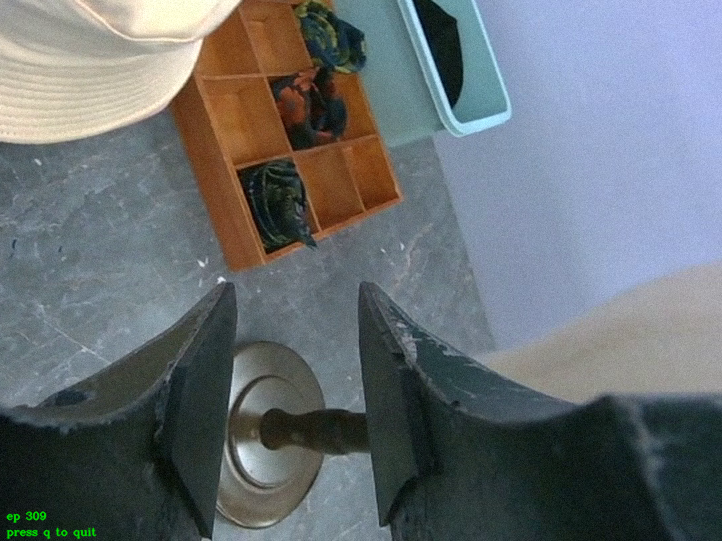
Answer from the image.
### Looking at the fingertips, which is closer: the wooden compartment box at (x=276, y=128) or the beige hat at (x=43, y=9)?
the beige hat

